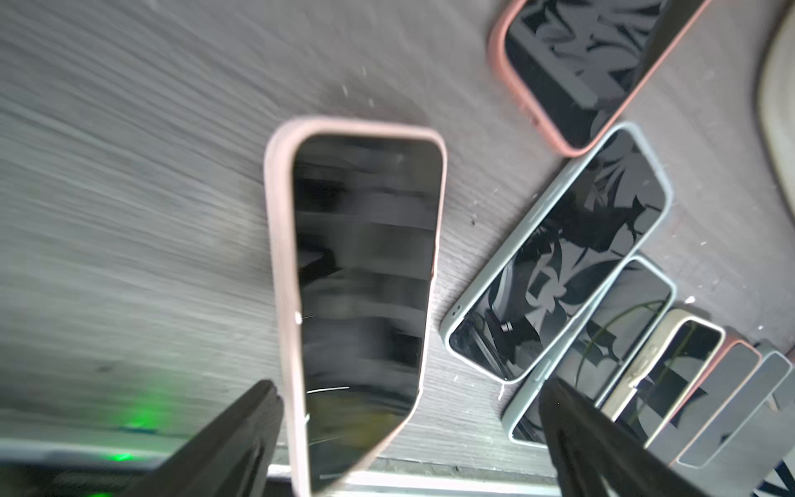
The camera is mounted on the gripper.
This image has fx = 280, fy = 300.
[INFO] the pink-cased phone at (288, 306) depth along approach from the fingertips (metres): 0.02
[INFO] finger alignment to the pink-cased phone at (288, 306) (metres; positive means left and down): [0.04, -0.02]
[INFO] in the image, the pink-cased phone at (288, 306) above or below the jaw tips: above
